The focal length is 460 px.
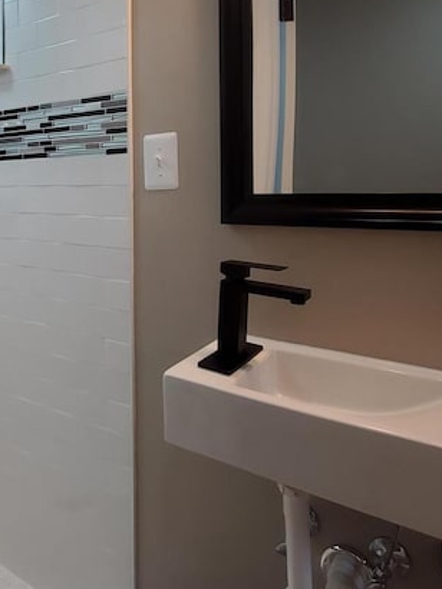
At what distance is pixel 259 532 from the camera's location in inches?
47.0

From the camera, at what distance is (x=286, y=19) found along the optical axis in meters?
0.91

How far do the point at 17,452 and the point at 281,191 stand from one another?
1168 mm

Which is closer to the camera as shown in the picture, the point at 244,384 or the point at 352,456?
the point at 352,456

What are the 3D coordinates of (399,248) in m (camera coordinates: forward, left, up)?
(0.94, -0.32, 0.10)

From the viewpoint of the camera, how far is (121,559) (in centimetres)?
140

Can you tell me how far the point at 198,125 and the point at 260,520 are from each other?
90 cm

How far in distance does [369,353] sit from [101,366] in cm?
68

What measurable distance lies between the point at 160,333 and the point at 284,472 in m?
0.47

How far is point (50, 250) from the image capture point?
1298 mm

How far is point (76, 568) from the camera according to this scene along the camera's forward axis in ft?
4.86

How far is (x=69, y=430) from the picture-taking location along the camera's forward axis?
54.7 inches

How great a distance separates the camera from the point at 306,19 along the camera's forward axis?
90cm

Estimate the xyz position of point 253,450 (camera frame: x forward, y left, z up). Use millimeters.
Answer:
(868, -41, -246)

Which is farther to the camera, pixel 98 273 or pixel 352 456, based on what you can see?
pixel 98 273

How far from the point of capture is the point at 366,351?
39.9 inches

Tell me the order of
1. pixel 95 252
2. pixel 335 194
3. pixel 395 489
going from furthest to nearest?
pixel 95 252 > pixel 335 194 > pixel 395 489

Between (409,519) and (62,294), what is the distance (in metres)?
0.93

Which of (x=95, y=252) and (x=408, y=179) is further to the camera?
(x=95, y=252)

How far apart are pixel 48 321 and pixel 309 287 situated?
2.53 ft

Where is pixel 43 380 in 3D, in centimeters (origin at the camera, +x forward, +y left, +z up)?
(140, 54, -25)

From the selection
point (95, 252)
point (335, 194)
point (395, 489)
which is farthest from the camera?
point (95, 252)

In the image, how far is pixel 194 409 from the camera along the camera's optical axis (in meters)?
0.91
